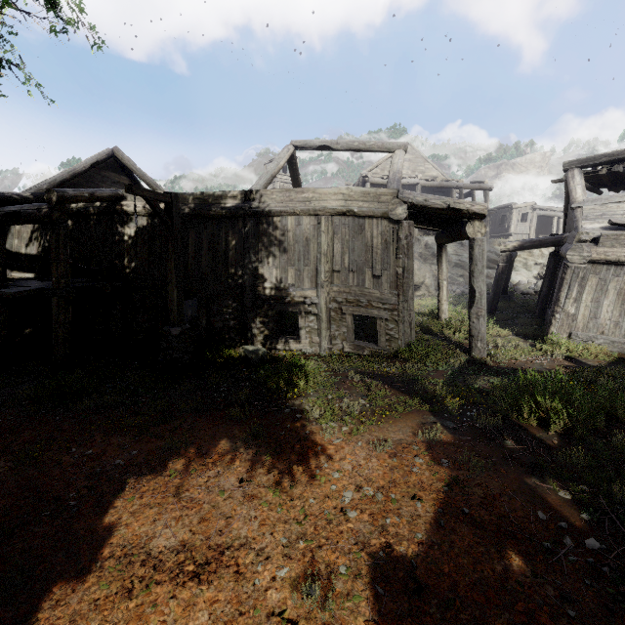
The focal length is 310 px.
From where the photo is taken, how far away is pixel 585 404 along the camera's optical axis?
17.9 ft

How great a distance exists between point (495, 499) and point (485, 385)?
3776mm

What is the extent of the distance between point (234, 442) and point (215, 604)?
8.32 ft

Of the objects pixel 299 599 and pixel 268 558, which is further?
pixel 268 558

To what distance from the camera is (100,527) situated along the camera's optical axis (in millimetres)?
3545

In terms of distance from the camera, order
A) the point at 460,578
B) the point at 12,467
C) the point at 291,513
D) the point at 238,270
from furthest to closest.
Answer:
the point at 238,270
the point at 12,467
the point at 291,513
the point at 460,578

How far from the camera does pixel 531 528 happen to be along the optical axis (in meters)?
3.35

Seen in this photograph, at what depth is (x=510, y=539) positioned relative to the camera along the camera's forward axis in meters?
3.23

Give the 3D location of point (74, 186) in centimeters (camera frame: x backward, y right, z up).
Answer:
(-1397, -1063, 565)

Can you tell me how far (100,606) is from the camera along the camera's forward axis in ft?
8.89

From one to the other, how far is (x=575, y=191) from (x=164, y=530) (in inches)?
587

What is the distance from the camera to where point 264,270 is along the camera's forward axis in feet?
32.7

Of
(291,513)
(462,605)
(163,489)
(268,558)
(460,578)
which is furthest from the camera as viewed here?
(163,489)

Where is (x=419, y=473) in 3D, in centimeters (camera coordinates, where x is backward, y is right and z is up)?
(-424, 145, -218)

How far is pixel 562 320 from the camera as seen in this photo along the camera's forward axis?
30.7 feet

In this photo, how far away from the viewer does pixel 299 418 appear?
5.88m

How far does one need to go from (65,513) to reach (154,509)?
1069 millimetres

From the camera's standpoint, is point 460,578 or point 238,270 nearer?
point 460,578

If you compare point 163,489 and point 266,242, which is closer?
point 163,489

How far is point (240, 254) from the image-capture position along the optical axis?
1005 centimetres

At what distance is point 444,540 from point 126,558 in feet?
10.7

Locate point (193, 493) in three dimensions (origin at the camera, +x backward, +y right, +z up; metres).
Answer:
(-4.04, -1.53, -2.34)

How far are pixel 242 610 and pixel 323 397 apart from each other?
421 cm
